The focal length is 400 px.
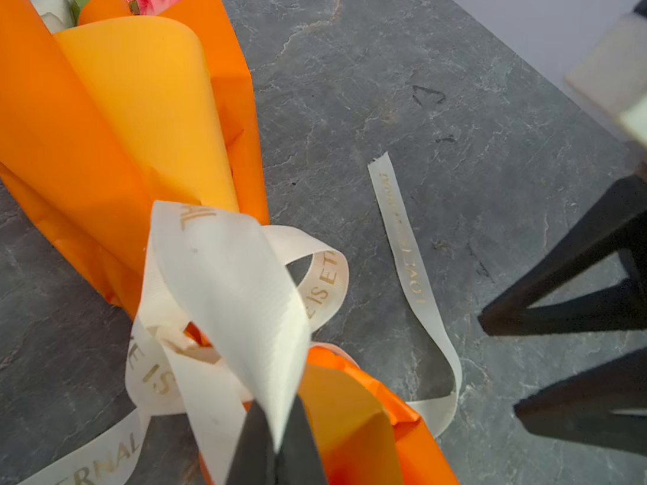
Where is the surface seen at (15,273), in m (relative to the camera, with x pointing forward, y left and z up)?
(0.210, 0.178, -0.017)

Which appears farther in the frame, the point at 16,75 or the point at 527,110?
the point at 527,110

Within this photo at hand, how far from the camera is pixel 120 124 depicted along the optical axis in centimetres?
18.7

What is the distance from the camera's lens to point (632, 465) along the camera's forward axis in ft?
1.025

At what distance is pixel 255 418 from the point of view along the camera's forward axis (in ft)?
0.282

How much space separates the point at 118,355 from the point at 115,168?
0.100 metres

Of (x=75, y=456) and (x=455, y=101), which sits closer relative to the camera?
(x=75, y=456)

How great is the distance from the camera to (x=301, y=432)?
84 mm

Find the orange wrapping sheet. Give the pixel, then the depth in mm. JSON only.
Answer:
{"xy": [36, 103], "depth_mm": 166}

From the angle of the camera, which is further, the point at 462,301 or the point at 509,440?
the point at 462,301

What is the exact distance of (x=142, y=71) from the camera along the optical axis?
0.194 m

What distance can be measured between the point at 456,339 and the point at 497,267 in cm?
8.5

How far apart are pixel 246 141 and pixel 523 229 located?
27.6 centimetres

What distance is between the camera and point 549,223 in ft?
1.365

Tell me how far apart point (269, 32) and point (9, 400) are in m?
0.380

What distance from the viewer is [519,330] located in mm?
198

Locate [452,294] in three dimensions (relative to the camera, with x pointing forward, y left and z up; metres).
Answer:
(0.326, -0.095, -0.034)

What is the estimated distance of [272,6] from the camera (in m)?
0.440

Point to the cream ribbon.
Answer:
(226, 287)
